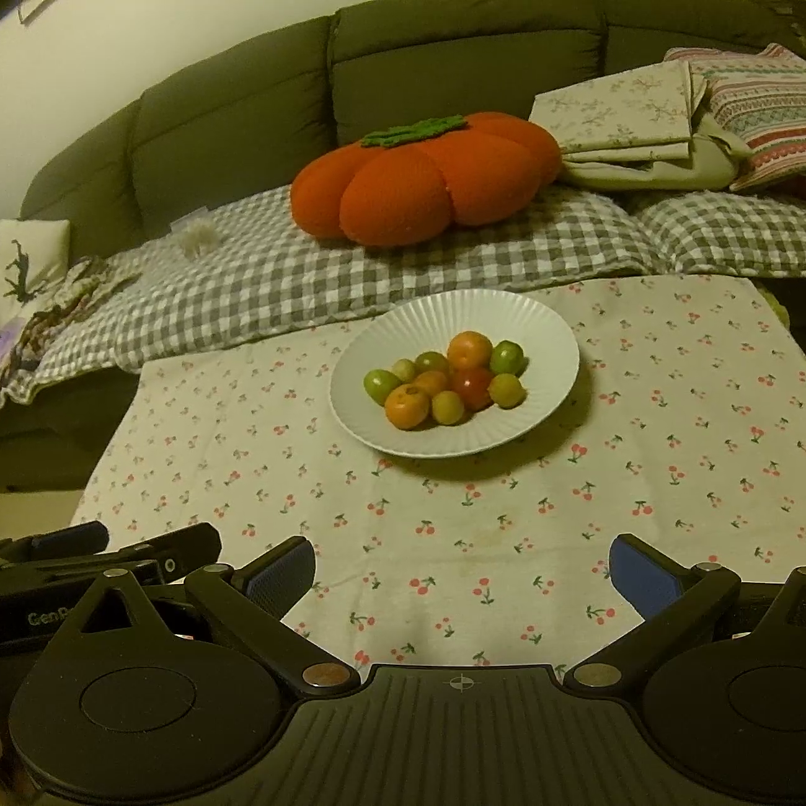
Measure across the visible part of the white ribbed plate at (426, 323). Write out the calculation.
Physical span ≈ 21.2 cm
Edge pixels: (330, 398), (578, 349)
Span in pixels = √((578 - 330)² + (398 - 349)²) = 253 px
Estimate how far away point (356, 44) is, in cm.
73.0
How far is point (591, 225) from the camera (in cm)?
51.6
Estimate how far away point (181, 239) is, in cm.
62.7
